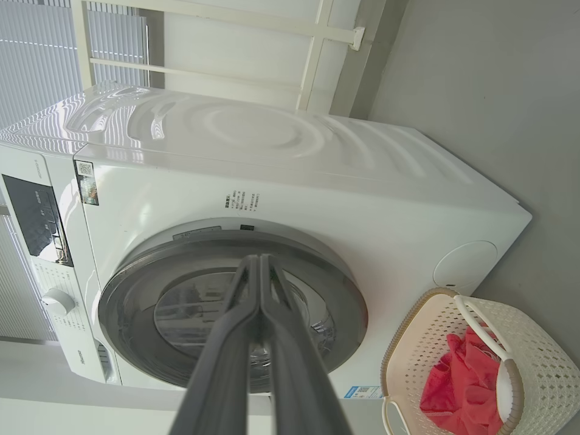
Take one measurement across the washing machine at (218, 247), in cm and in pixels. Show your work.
Physical size ≈ 75.2 cm
Opposite edges: (12, 220), (479, 282)
Size in pixels = √((479 - 12)² + (282 - 220)²) = 471 px
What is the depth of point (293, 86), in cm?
121.1
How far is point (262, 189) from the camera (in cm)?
42.0
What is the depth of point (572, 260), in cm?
42.8
